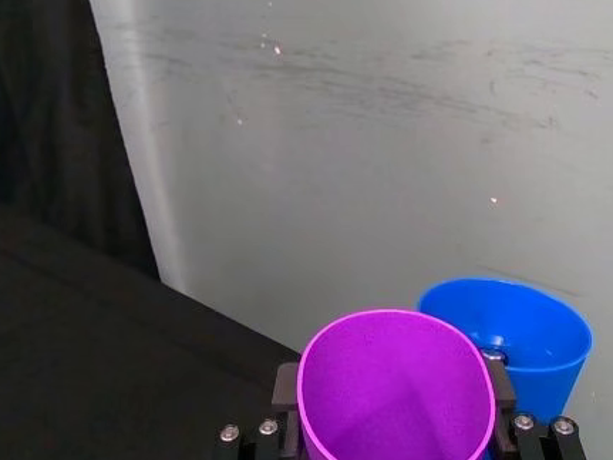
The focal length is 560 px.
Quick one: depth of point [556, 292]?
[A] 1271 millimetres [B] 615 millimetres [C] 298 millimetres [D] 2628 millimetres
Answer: [B]
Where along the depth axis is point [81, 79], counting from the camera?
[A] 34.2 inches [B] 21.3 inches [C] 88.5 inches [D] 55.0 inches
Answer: [A]
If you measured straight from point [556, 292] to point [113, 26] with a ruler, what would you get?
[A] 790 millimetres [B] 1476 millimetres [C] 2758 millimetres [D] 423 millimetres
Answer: [A]
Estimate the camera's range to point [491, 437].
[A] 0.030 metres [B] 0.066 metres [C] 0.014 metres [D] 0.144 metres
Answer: [D]
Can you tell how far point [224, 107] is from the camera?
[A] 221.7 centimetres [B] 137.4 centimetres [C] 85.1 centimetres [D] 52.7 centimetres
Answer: [C]
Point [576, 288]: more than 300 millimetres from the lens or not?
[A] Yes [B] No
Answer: [A]
